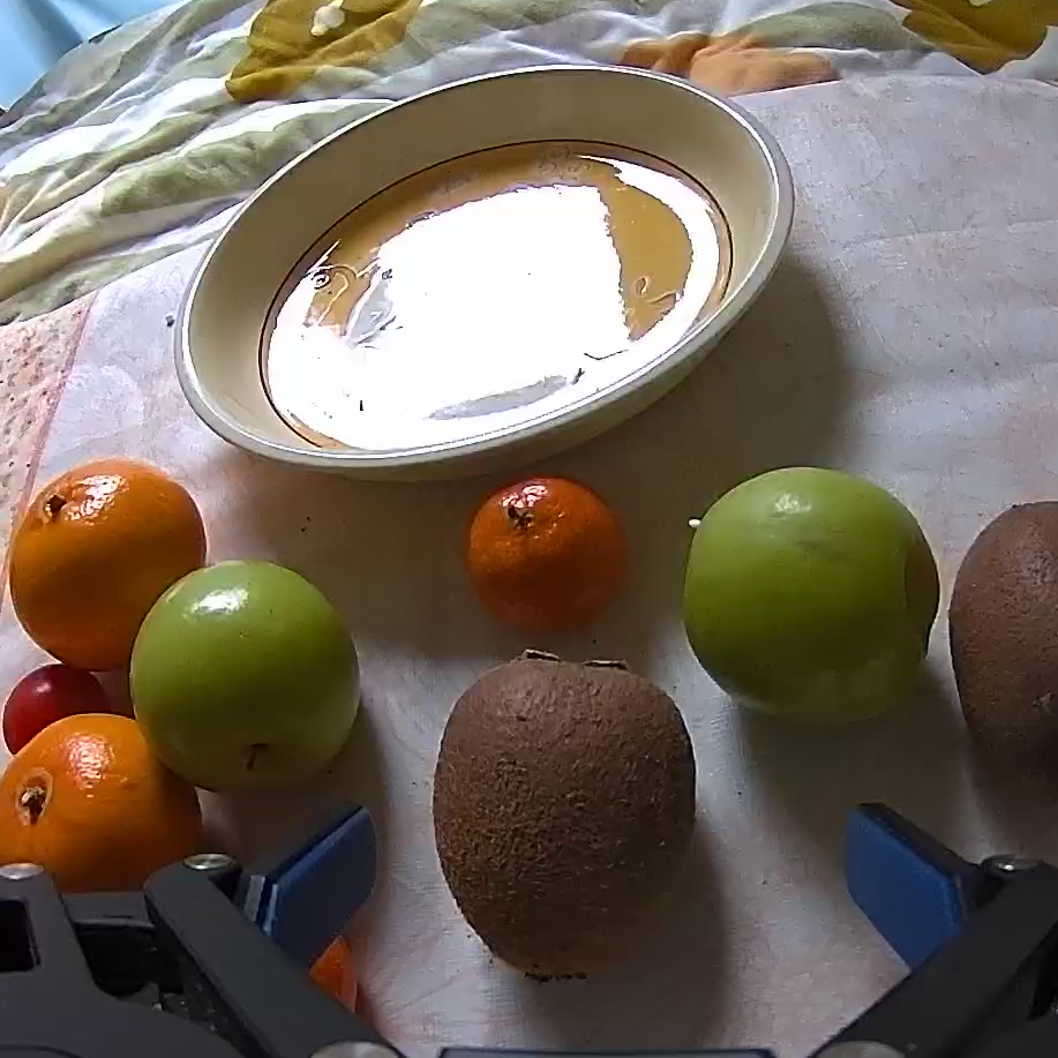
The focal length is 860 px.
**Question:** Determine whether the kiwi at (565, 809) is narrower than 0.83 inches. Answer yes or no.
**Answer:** No.

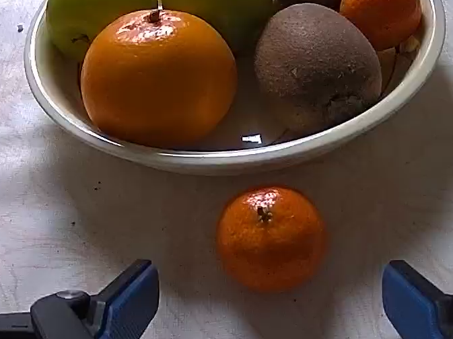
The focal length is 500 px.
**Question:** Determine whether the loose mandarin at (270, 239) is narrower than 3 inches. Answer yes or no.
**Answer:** Yes.

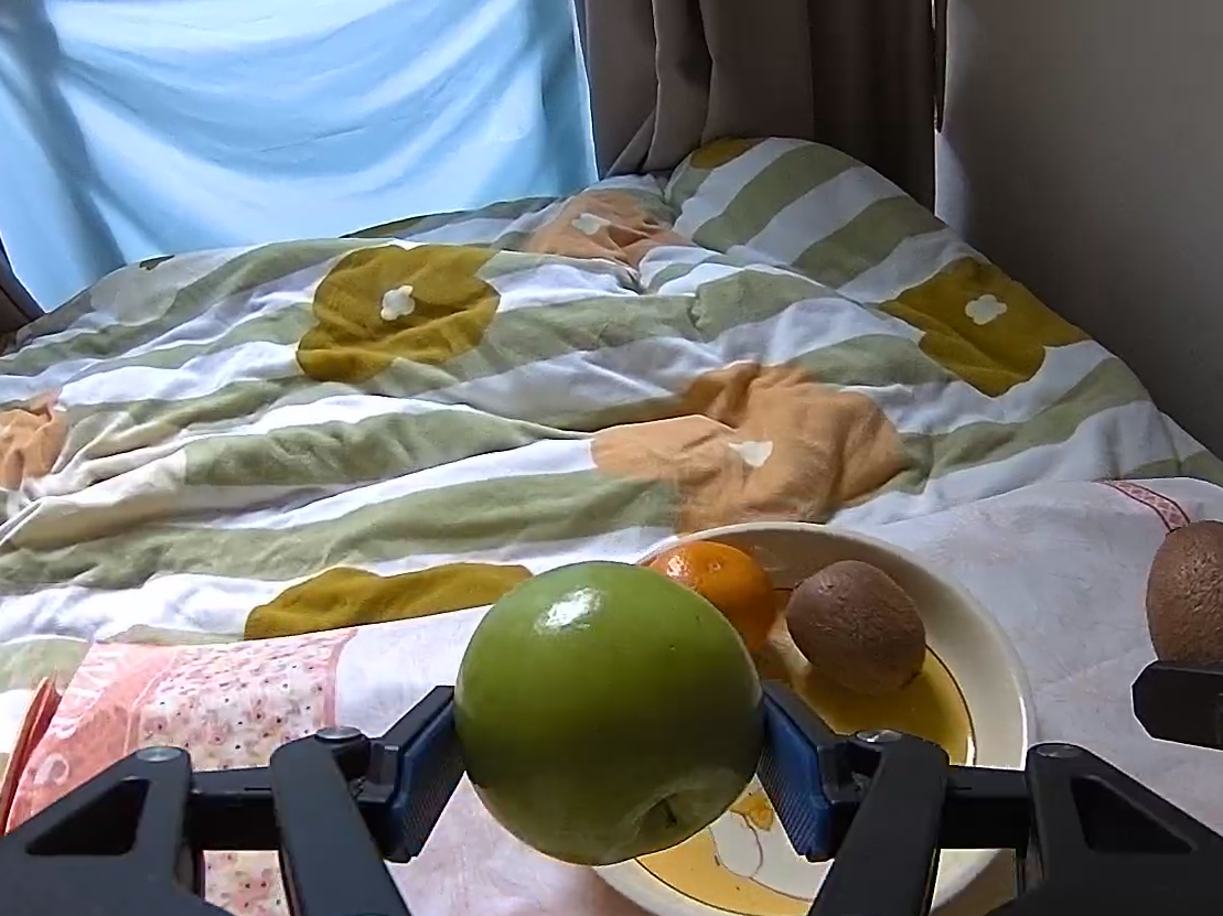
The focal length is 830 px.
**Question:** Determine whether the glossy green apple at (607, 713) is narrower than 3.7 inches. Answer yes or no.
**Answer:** Yes.

